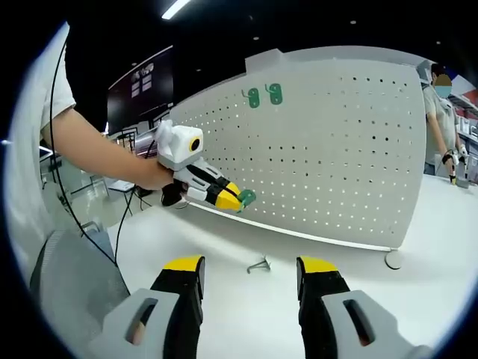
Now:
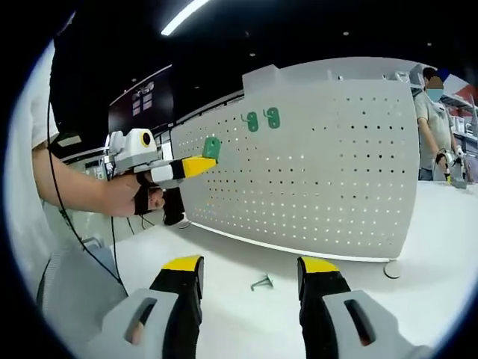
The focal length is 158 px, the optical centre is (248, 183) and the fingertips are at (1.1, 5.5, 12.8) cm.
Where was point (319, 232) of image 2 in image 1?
[319, 214]
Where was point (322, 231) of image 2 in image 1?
[323, 214]
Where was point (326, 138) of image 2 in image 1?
[330, 117]
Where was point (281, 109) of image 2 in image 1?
[283, 85]
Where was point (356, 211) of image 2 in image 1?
[359, 195]
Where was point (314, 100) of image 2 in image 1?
[318, 77]
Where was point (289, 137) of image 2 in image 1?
[292, 114]
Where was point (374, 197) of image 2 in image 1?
[378, 181]
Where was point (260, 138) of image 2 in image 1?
[261, 115]
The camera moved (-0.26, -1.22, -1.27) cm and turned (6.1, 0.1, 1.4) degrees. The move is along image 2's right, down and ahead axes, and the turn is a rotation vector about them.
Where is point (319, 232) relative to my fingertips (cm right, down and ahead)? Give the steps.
In image 1: (319, 214)
Lens distortion: too large to triangulate
Estimated depth ≈ 30.9 cm
Right of the camera ≈ 15.5 cm
Down from the camera ≈ 10.5 cm
From the fingertips = (right, down, depth) - fingertips = (15.5, 10.5, 30.9) - (1.1, 5.5, 12.8) = (14.4, 5.0, 18.1) cm
Between the fingers? no
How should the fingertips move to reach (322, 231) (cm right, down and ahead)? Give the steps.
In image 1: (323, 214)
Lens distortion: too large to triangulate
Estimated depth ≈ 30.4 cm
Right of the camera ≈ 16.0 cm
Down from the camera ≈ 10.3 cm
From the fingertips = (right, down, depth) - fingertips = (16.0, 10.3, 30.4) - (1.1, 5.5, 12.8) = (14.9, 4.8, 17.6) cm
Between the fingers? no
